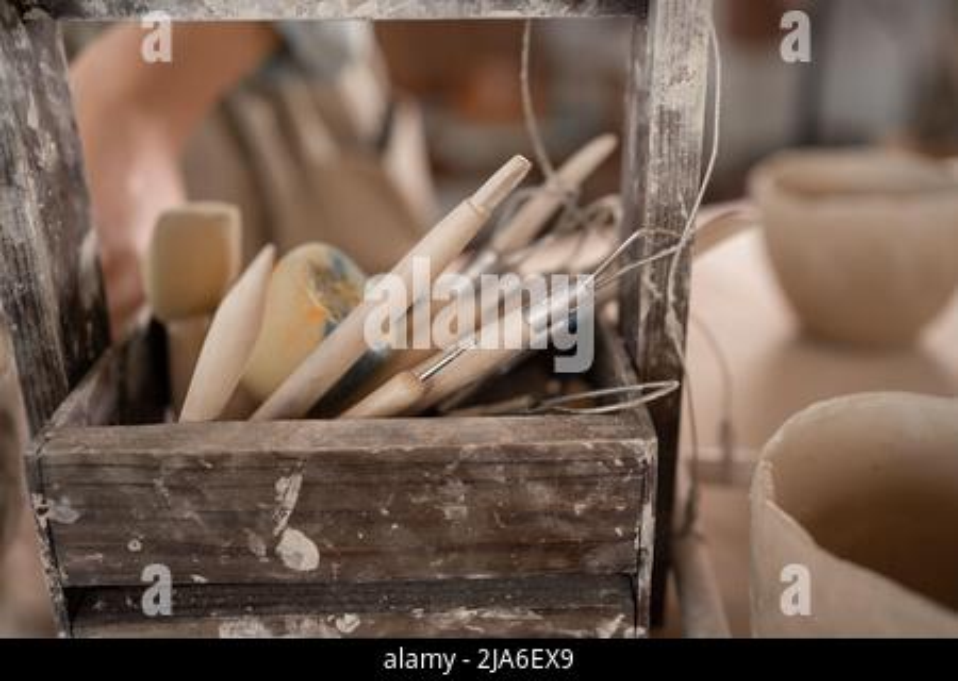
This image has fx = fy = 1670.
Question: Taking depth into account, what's the distance between the looped wire seen at (607, 392) and the wooden crate seen at (348, 509)?
1: 0.114 metres
2: 0.066 metres
Answer: 1

Question: Taking depth into account, what's the distance between the wooden modeling tool seen at (403, 273) and the pottery tool seen at (514, 324)?
1: 0.078 metres
2: 0.046 metres
Answer: 2

Question: Taking depth into account, what's the distance between pixel (290, 447) and pixel (284, 454)?
Answer: 0.003 metres

